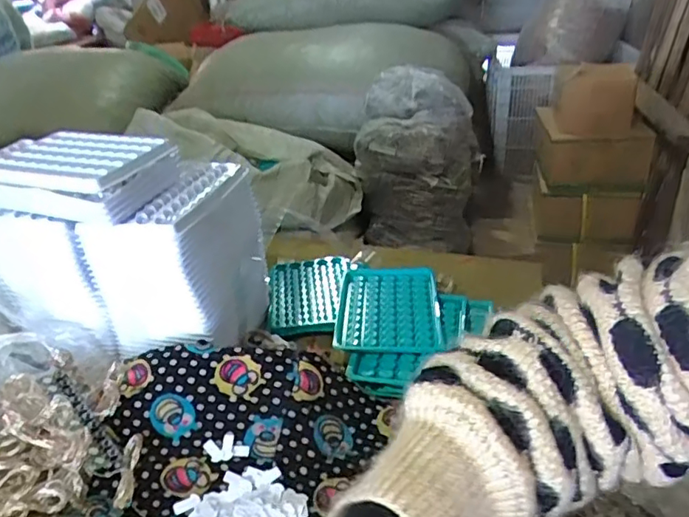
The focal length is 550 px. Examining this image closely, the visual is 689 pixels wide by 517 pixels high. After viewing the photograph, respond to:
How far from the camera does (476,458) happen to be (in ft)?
0.82

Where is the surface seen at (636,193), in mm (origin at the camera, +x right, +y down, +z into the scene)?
(943, -209, 1786)

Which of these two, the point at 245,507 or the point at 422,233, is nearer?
the point at 245,507

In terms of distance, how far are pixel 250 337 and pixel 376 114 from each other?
4.932 ft

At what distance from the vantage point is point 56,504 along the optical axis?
373 millimetres

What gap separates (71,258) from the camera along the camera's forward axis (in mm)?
429

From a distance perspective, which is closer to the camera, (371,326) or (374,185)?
(371,326)

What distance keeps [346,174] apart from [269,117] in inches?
28.41

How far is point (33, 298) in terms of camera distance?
1.517ft

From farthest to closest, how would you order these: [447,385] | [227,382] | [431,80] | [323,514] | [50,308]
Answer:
1. [431,80]
2. [50,308]
3. [227,382]
4. [323,514]
5. [447,385]

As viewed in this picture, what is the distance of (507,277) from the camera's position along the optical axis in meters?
0.64

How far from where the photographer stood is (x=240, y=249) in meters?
0.50

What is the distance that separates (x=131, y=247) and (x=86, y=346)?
11.6cm

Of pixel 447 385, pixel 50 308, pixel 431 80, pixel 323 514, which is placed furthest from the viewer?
pixel 431 80

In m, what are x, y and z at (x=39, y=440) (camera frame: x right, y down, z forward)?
(-0.214, 0.128, 0.388)

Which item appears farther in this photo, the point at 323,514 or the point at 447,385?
the point at 323,514

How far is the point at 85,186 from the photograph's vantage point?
38.5 centimetres

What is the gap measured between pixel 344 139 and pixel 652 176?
1.09m

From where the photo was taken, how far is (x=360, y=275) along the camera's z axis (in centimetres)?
57.7

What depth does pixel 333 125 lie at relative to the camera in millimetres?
2141

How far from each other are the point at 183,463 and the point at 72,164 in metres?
0.24

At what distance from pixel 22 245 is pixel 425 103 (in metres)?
1.58

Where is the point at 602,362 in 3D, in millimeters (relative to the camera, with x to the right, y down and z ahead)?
(134, 54, 287)
